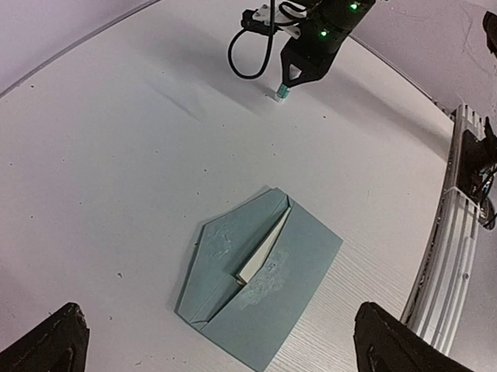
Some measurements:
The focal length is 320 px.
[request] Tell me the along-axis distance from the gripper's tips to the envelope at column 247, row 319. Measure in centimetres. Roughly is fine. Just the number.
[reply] 18
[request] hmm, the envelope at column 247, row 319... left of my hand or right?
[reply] right
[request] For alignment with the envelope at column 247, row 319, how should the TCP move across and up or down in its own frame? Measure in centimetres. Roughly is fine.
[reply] right 3 and down 24
